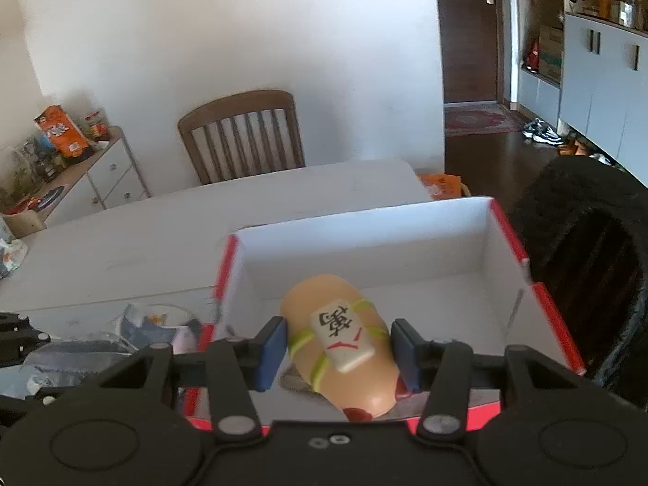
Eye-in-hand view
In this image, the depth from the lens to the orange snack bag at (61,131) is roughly 90 cm.
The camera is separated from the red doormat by 252 cm.
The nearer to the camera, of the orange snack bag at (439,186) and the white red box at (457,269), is the white red box.
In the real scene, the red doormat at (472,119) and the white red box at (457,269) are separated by 253 cm, point to point.
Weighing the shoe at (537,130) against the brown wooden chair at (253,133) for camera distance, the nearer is the brown wooden chair.
